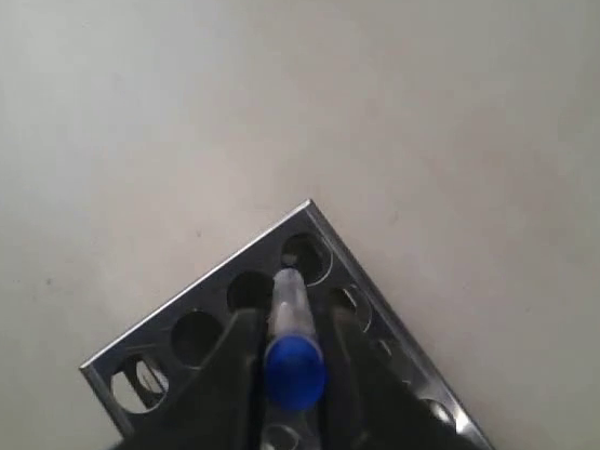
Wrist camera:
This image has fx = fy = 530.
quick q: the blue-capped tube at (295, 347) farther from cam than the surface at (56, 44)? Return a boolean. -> false
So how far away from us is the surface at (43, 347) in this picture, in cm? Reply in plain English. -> Looking through the camera, the surface at (43, 347) is about 28.3 centimeters away.
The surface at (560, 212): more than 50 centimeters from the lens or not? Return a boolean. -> false
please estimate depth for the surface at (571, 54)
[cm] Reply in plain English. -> The z-distance from the camera to the surface at (571, 54) is 32.0 centimeters.
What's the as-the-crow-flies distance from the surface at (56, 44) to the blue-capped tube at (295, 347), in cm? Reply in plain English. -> The surface at (56, 44) and the blue-capped tube at (295, 347) sit about 27.9 centimeters from each other.
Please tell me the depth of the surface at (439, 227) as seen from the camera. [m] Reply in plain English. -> In camera coordinates, the surface at (439, 227) has a depth of 0.303 meters.
